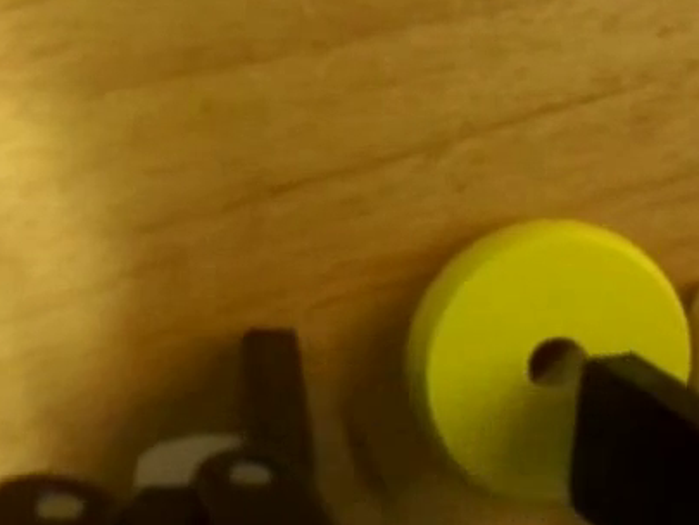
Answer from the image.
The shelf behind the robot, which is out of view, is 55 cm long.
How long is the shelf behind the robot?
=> The shelf behind the robot is 55 cm long.
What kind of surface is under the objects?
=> They are on a brown surface that looks like a wooden tabletop.
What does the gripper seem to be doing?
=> It seems to be reaching for a round object with a hole in its middle, perhaps to pick it up.
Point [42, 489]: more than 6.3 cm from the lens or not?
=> Yes
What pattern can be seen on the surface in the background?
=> It has a wood grain pattern with darker streaks running across it.
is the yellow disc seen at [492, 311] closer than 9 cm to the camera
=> No
